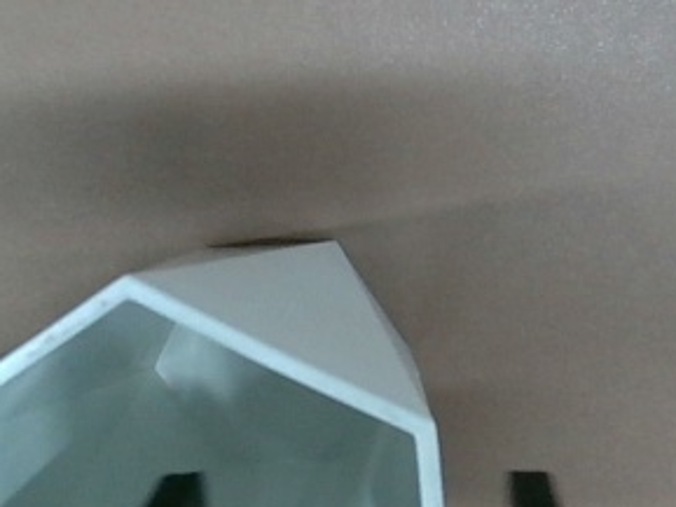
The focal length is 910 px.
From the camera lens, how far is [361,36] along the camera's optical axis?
0.683ft

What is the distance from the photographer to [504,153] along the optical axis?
210 millimetres

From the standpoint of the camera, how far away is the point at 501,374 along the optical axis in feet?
0.725

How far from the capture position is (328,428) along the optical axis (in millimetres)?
226

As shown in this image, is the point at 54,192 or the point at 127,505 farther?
the point at 54,192

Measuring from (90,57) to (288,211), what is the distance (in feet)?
0.194

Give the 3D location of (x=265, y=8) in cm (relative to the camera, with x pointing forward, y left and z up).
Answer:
(20.9, 1.7, 5.7)

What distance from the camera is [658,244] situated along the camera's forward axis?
0.211 meters

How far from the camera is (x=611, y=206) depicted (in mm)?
210

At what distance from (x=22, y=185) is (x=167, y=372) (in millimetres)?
57

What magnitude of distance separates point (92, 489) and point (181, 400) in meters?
0.046

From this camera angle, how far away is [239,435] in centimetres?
22.9

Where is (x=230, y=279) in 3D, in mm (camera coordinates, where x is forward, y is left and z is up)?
(147, 17, -4)

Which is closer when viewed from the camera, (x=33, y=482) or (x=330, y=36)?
(x=33, y=482)

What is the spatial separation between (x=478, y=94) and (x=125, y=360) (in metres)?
0.102

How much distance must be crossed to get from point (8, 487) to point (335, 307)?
6.3cm

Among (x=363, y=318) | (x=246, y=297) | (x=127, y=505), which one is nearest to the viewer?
(x=246, y=297)

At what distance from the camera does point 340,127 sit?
0.699 ft

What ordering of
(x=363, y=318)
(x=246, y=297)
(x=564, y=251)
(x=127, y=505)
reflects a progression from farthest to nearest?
(x=564, y=251) > (x=127, y=505) > (x=363, y=318) > (x=246, y=297)

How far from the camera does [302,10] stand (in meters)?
0.208

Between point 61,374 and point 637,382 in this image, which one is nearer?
point 61,374

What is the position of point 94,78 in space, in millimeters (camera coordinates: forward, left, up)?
(216, 57, 42)

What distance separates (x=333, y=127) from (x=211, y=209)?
3.5cm
